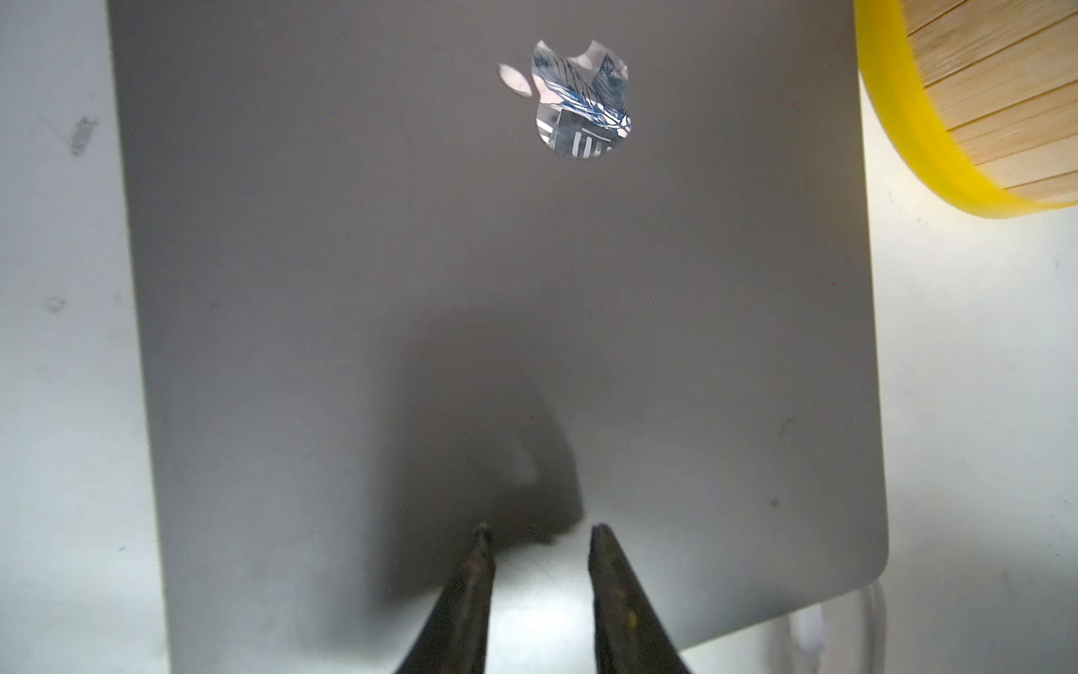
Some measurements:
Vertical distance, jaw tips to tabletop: 19 millimeters
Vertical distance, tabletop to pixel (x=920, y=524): 0 millimeters
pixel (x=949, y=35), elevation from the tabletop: 24 millimeters
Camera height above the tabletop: 111 millimeters
